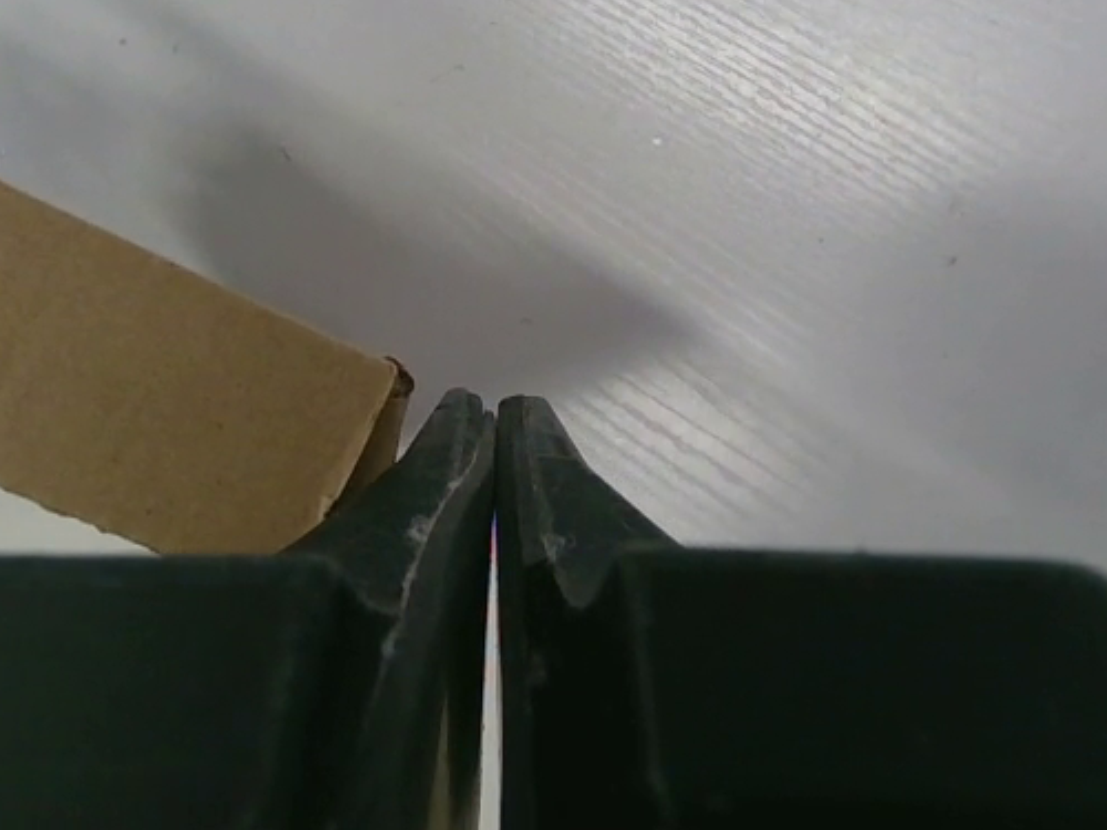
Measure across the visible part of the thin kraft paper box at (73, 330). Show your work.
True size ≈ 3.2 cm
Edges: (2, 485), (116, 240)
Size in the image = √((116 − 2)² + (485 − 240)²) = 270 px
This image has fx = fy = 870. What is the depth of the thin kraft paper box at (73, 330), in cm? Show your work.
Depth = focal length × true size ÷ size in the image = 870 × 3.2 ÷ 270 = 10.3 cm
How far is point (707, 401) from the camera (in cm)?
24.5
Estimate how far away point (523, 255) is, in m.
0.267
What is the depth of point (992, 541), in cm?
21.5
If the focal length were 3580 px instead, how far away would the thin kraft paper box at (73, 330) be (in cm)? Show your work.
Depth = focal length × true size ÷ size in the image = 3580 × 3.2 ÷ 270 = 42.4 cm
